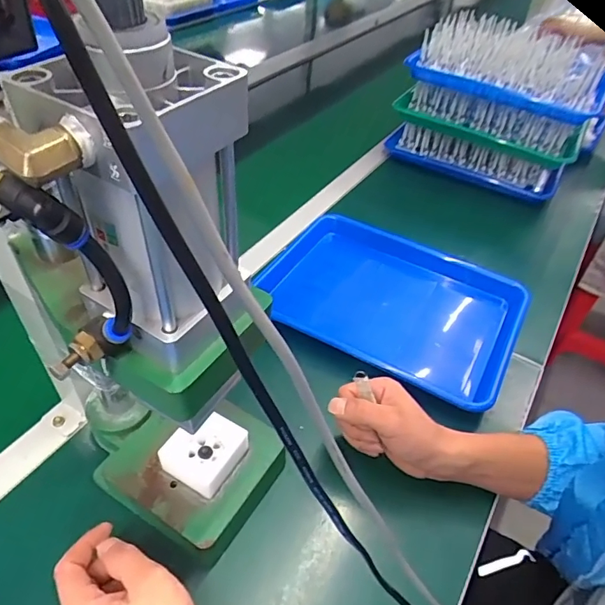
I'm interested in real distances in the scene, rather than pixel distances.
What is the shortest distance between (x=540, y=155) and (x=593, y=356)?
0.931 metres

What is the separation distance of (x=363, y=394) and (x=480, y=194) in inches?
25.47

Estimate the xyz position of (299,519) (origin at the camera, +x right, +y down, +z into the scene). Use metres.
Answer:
(-0.003, 0.214, 0.463)

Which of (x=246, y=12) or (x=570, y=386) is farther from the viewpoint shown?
(x=246, y=12)

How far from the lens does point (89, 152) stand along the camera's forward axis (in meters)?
0.183

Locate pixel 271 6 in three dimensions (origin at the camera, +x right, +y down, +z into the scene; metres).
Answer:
(-0.137, -1.289, 2.124)

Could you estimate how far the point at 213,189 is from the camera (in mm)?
241

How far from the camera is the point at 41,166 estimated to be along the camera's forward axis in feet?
0.558

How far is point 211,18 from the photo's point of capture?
170.9 centimetres

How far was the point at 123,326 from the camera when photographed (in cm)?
24.5

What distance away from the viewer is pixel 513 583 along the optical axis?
0.553m

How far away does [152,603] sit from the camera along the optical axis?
322 millimetres

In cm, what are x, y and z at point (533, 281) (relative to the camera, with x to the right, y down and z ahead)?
(41.0, -3.7, 85.6)

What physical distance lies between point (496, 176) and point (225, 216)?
2.737 feet

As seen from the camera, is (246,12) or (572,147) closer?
(572,147)

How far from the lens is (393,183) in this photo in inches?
37.14

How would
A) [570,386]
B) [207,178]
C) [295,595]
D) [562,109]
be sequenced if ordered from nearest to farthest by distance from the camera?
[207,178] → [295,595] → [562,109] → [570,386]

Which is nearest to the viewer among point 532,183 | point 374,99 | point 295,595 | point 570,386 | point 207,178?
point 207,178

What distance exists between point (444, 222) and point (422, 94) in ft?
0.796

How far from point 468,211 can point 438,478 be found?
61.3 cm

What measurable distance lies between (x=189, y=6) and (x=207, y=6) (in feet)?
0.213

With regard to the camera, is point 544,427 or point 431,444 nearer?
point 431,444

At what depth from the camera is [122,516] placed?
441 mm
